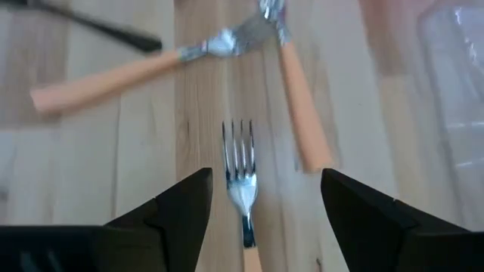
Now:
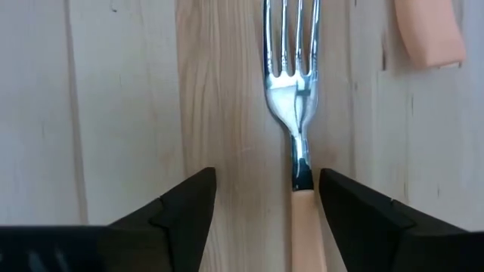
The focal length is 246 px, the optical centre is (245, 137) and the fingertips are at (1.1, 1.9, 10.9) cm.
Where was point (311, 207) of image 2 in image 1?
[255, 258]
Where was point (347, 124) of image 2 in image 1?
[278, 206]
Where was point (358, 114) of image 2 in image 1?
[283, 200]
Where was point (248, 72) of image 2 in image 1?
[217, 180]
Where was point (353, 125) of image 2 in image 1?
[282, 206]
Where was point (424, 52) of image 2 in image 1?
[311, 161]
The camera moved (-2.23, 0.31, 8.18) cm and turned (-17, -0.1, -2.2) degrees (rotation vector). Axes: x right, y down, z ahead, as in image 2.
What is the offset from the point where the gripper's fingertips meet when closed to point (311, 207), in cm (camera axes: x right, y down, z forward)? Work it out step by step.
Match in image 1: (255, 258)
Lens distortion: small
With the camera's turn undone = (255, 258) rotated by (17, 0.1, 2.2) degrees = (252, 177)
Parallax in x = 252 - 311 = -59 px
Pixels from centre = 252 - 245 = 7 px
Depth = (focal length · move right - pixels from centre · move ahead) / parallax = (246 · (-2.23) - 7 · 8.18) / (-59) = (-548.58 - 57.26) / (-59) = -605.84 / (-59) = 10.3 cm
Right of the camera = (x - centre x) · depth / focal length = (311 - 245) · 10.3 / 246 = 2.8 cm
Down from the camera = (y - centre y) · depth / focal length = (207 - 137) · 10.3 / 246 = 2.9 cm
From the fingertips = (right, down, depth) - fingertips = (2.8, 2.9, 10.3) - (1.1, 1.9, 10.9) = (1.7, 1.0, -0.6) cm
Would the fingertips close on that exact spot? yes
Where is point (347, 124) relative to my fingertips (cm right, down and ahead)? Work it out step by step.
Match in image 1: (278, 206)
Lens distortion: small
With the camera's turn undone = (278, 206) rotated by (17, 0.1, 2.2) degrees = (276, 132)
Parallax in x = 276 - 347 = -71 px
Pixels from centre = 276 - 245 = 31 px
Depth = (focal length · move right - pixels from centre · move ahead) / parallax = (246 · (-2.23) - 31 · 8.18) / (-71) = (-548.58 - 253.58) / (-71) = -802.16 / (-71) = 11.3 cm
Right of the camera = (x - centre x) · depth / focal length = (347 - 245) · 11.3 / 246 = 4.7 cm
Down from the camera = (y - centre y) · depth / focal length = (124 - 137) · 11.3 / 246 = -0.6 cm
From the fingertips = (right, down, depth) - fingertips = (4.7, -0.6, 11.3) - (1.1, 1.9, 10.9) = (3.6, -2.5, 0.4) cm
Would the fingertips close on that exact spot? no
